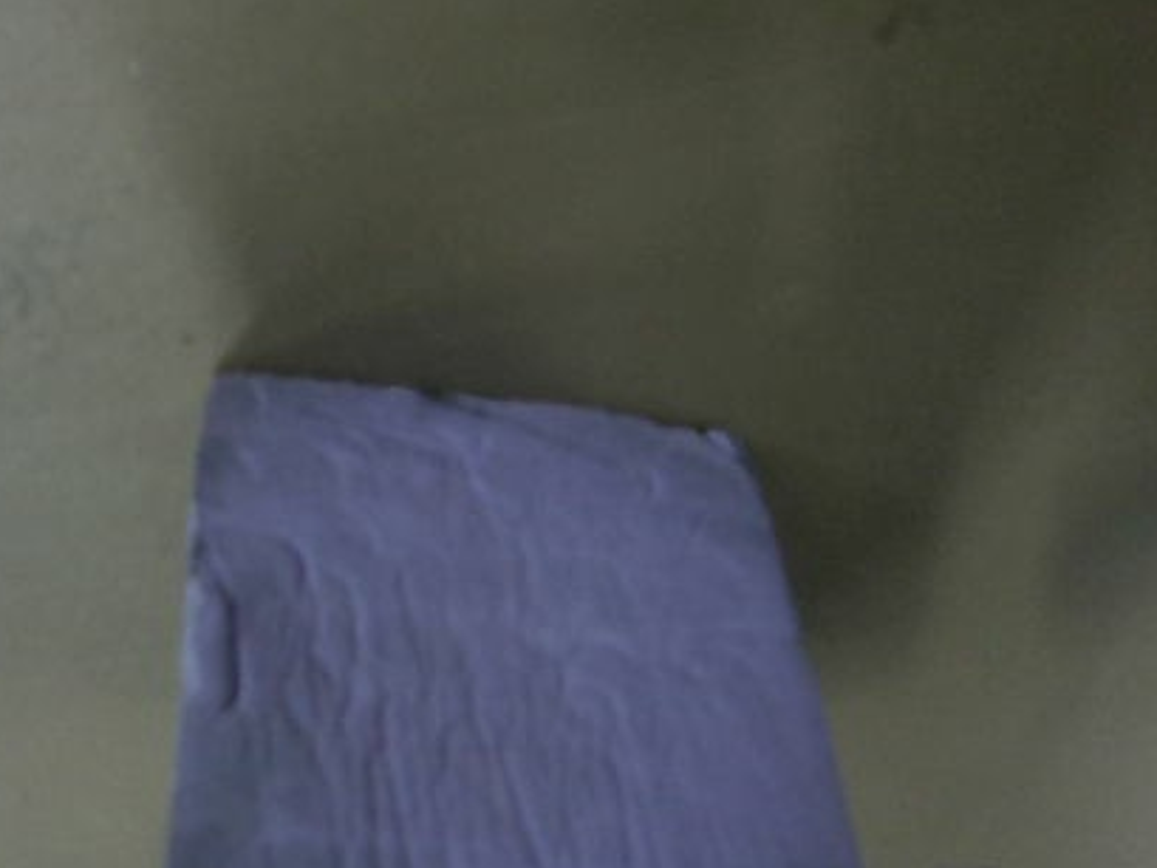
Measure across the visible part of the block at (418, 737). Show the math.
Actual size ~ 5.6 cm
Opposite edges: (179, 737), (827, 737)
Apparent size = 827 - 179 = 648 px
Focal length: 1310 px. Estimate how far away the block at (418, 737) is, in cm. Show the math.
Depth = focal length * actual size / apparent size = 1310 * 5.6 / 648 = 11.3 cm
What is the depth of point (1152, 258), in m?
0.131
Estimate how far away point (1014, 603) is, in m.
0.165
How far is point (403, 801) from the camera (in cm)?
10.4
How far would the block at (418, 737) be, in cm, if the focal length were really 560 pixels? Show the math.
Depth = focal length * actual size / apparent size = 560 * 5.6 / 648 = 4.8 cm
